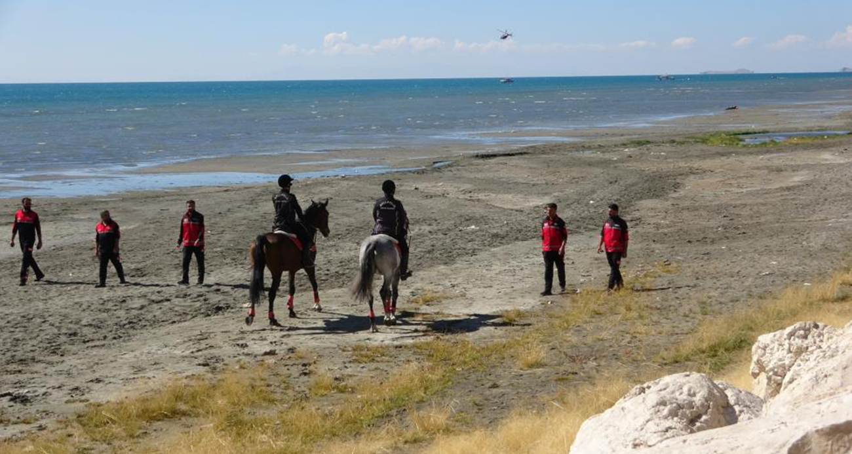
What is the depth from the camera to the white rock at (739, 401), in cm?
687.5
